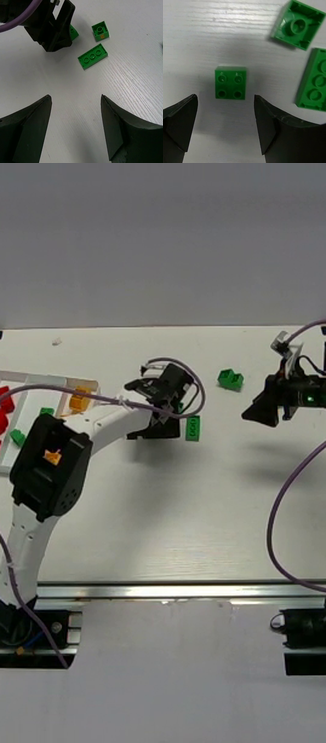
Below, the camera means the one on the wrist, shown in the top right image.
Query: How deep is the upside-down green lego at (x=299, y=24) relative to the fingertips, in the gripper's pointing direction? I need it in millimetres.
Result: 31 millimetres.
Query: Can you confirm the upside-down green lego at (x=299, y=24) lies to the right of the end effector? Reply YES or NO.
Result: YES.
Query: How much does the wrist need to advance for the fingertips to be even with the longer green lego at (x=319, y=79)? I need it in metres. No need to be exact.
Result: 0.01 metres.
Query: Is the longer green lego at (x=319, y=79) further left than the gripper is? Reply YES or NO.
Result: NO.
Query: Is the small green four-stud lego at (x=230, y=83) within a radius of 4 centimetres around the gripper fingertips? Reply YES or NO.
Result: YES.
